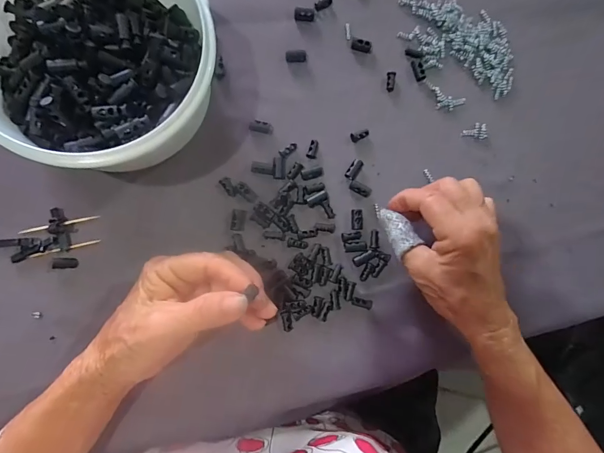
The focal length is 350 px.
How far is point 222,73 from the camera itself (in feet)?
1.009

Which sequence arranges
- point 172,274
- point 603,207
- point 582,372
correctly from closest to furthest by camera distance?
point 172,274 < point 603,207 < point 582,372

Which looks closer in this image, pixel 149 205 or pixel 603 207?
pixel 149 205

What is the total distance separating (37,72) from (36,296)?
0.549 feet

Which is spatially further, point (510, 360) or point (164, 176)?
point (164, 176)

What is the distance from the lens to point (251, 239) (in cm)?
30.3

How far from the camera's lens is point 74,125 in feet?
0.815

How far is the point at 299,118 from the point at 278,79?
0.041 metres

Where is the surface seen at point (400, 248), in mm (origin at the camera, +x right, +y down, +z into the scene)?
(77, 17, 275)

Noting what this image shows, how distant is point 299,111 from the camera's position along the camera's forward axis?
31.8cm

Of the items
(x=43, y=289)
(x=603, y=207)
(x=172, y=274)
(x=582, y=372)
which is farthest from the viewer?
(x=582, y=372)

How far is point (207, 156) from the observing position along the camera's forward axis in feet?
0.993

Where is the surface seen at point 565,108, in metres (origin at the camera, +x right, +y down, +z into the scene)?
(0.259, -0.117, 0.346)

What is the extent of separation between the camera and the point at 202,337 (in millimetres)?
288

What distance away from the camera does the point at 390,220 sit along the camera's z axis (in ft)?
0.947

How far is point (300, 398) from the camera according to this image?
0.298 m

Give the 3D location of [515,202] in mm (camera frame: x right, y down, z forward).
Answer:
(204, -23, 335)

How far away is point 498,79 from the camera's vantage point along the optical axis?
337 mm

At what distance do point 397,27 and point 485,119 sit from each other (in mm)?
121

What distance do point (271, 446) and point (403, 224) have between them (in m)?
0.208

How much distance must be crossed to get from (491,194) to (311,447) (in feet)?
0.899

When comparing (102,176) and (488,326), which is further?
(102,176)
